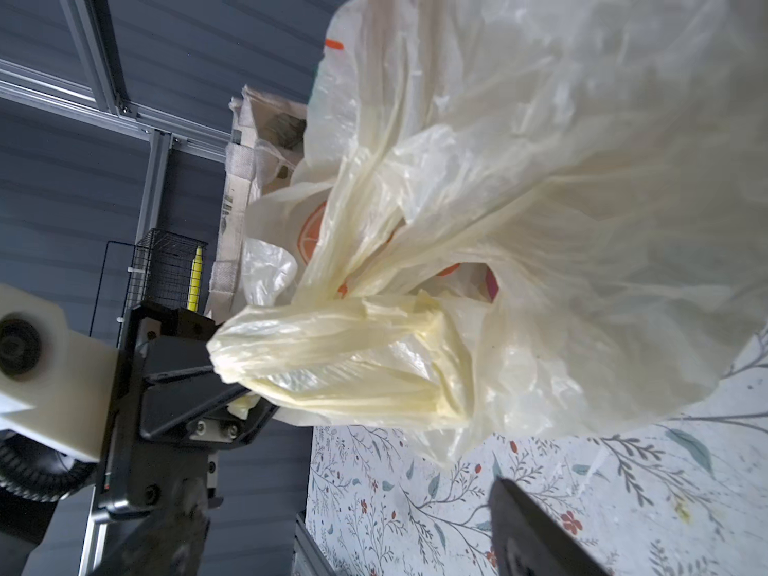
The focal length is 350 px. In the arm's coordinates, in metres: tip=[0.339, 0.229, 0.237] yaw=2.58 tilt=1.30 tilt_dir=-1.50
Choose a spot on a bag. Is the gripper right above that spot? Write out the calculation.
Bag: at (616, 153)
Where the gripper would land: (726, 479)
Offset right in the image ~ 0.065 m, ignoring height (the point only appears left of the landing spot because of the viewpoint)
Offset up in the image ~ 0.081 m
Image right, in the arm's axes = (cos(yaw), sin(yaw)) = (cos(2.58), sin(2.58)) = (-0.846, 0.533)
Image up, in the arm's axes = (-sin(yaw), cos(yaw)) = (-0.533, -0.846)
Move = offset right * image right + offset up * image up = 0.065 * (-0.846, 0.533) + 0.081 * (-0.533, -0.846) = (-0.098, -0.034) m
Goal = tip + move = (0.339, 0.229) + (-0.098, -0.034) = (0.241, 0.195) m
Length of the move = sqrt((-0.098)**2 + (-0.034)**2) = 0.104 m
Lined up (within 0.02 m)? 0.104 >= 0.02, so no
